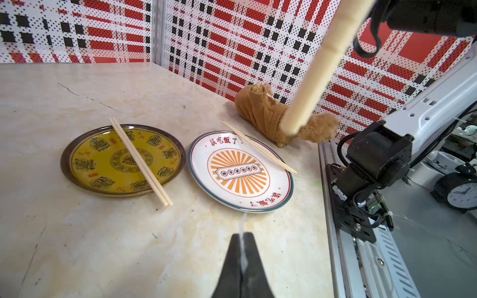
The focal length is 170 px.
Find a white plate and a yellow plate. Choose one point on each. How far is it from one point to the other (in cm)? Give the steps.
White plate: pixel (236, 174), depth ≈ 30.8 cm
Yellow plate: pixel (98, 165), depth ≈ 23.3 cm
Difference across the image ≈ 19.1 cm
Depth difference = 30.8 - 23.3 = 7.5 cm
Total distance = √(difference across the image² + depth difference²) = √(19.1² + 7.5²) = 20.5 cm
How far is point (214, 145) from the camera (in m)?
0.35
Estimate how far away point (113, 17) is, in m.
0.53
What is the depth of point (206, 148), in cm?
32.8
